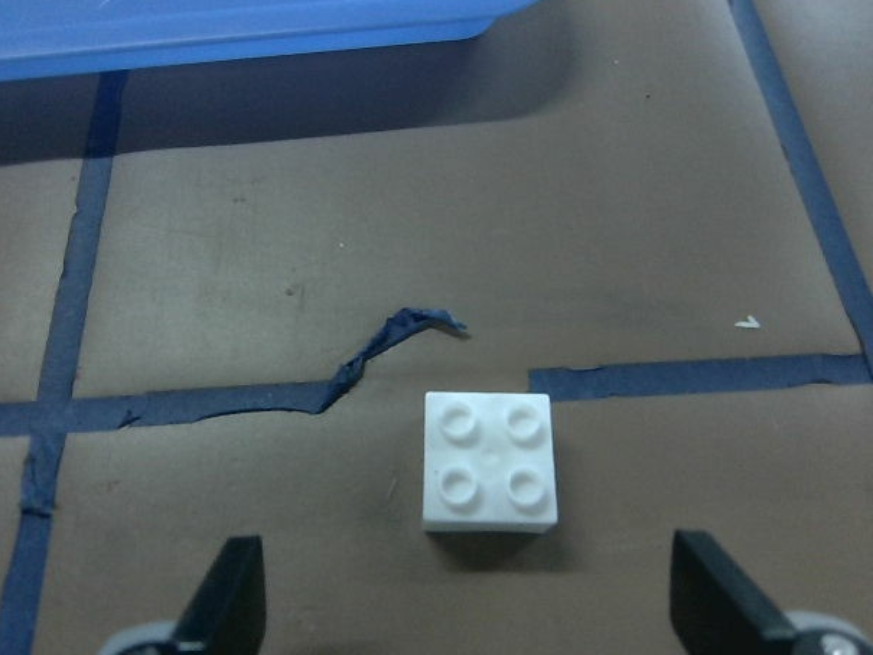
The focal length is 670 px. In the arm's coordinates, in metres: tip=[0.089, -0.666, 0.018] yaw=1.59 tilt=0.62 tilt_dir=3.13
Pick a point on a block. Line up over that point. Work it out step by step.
Block: at (489, 466)
Spot straight below the gripper: (460, 559)
Error right in the image ≈ 0.006 m
Error up in the image ≈ 0.018 m
Image right, in the arm's axes = (cos(yaw), sin(yaw)) = (cos(1.59), sin(1.59)) = (-0.019, 1.000)
Image up, in the arm's axes = (-sin(yaw), cos(yaw)) = (-1.000, -0.019)
Move = error right × image right + error up × image up = 0.006 × (-0.019, 1.000) + 0.018 × (-1.000, -0.019) = (-0.018, 0.006) m
Goal = tip + move = (0.089, -0.666) + (-0.018, 0.006) = (0.071, -0.660) m
Length of the move = √((-0.018)² + 0.006²) = 0.019 m
Lined up before moving (within 0.02 m)? 0.019 < 0.02, so yes
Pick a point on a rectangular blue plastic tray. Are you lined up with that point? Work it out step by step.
Rectangular blue plastic tray: at (339, 6)
Spot straight below the gripper: (460, 559)
Error right in the image ≈ -0.033 m
Error up in the image ≈ 0.160 m
Image right, in the arm's axes = (cos(yaw), sin(yaw)) = (cos(1.59), sin(1.59)) = (-0.019, 1.000)
Image up, in the arm's axes = (-sin(yaw), cos(yaw)) = (-1.000, -0.019)
Move = error right × image right + error up × image up = -0.033 × (-0.019, 1.000) + 0.160 × (-1.000, -0.019) = (-0.159, -0.036) m
Goal = tip + move = (0.089, -0.666) + (-0.159, -0.036) = (-0.070, -0.702) m
Length of the move = √((-0.159)² + (-0.036)²) = 0.163 m
Lined up (within 0.02 m)? 0.163 ≥ 0.02, so no
